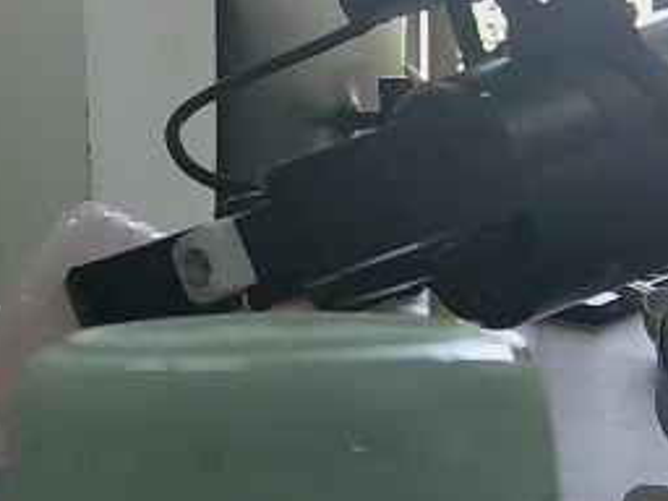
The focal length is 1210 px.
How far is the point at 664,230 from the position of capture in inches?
12.41

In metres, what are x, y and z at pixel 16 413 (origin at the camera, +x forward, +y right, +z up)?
(0.107, -0.028, -0.015)

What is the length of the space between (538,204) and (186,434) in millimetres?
210

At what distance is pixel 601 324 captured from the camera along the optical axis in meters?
1.205

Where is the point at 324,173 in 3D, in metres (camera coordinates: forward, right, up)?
(0.258, -0.002, 0.016)

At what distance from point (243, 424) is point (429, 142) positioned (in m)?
0.167

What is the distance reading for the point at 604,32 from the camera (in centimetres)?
32.2

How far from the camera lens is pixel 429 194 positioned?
10.31 inches

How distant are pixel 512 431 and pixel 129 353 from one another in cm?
3.4

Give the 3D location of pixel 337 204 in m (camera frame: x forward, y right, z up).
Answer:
(0.261, 0.001, 0.010)

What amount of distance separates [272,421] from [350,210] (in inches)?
6.39

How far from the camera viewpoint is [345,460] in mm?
101

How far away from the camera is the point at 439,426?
10.4 cm

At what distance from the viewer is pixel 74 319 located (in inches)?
10.97

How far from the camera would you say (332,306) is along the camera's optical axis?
284 mm

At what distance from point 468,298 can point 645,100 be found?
68mm

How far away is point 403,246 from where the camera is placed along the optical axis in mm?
268
